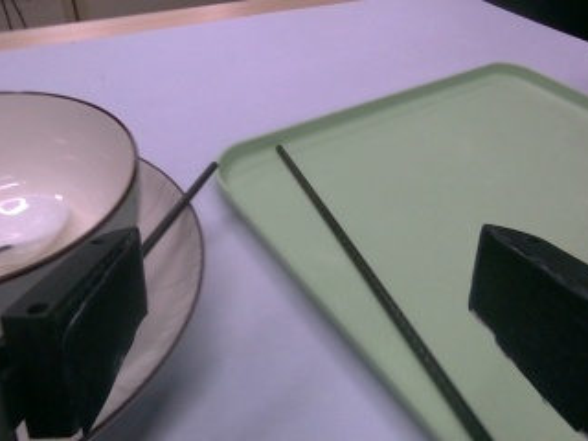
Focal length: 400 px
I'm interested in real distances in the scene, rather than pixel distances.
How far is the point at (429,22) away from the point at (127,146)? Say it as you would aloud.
Forty-nine centimetres

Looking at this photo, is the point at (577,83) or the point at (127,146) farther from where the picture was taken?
The point at (577,83)

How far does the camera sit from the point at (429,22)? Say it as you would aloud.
Fifty-three centimetres

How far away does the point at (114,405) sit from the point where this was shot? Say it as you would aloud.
Thirteen centimetres

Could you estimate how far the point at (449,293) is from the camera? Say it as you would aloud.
Twenty-two centimetres

